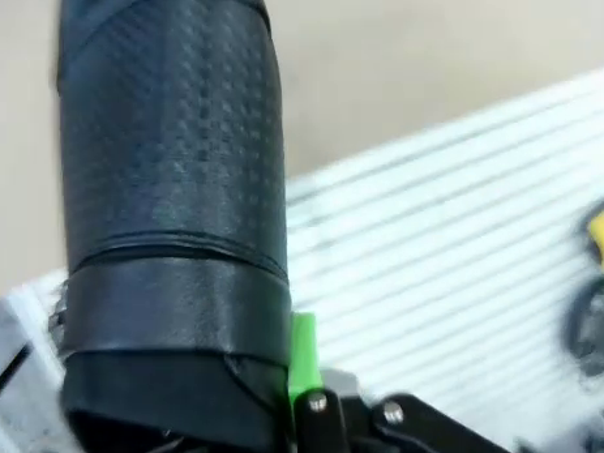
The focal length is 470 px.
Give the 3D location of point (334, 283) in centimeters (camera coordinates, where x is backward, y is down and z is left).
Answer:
(-55.2, 6.7, -3.9)

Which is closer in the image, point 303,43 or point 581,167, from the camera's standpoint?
point 303,43

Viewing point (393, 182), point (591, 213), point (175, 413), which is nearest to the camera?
point (175, 413)

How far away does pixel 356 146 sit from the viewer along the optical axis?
37.1 cm

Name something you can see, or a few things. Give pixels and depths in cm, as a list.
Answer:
- held shoe [175, 221]: 10.7 cm

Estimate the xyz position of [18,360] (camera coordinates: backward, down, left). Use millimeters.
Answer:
(-753, 257, 529)

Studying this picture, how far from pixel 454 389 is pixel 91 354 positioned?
622mm

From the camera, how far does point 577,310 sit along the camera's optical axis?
59.7cm

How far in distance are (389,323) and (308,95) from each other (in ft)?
1.086

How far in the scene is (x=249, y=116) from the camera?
0.124 meters

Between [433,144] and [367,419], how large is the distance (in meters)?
0.459

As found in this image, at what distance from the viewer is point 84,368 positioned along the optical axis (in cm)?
9.8

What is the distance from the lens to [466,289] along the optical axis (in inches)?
22.88

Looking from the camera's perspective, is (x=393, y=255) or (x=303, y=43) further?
(x=393, y=255)

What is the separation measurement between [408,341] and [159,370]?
53.3cm

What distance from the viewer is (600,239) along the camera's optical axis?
0.541 metres

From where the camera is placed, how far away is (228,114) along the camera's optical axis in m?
0.119

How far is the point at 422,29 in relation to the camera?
0.350 meters
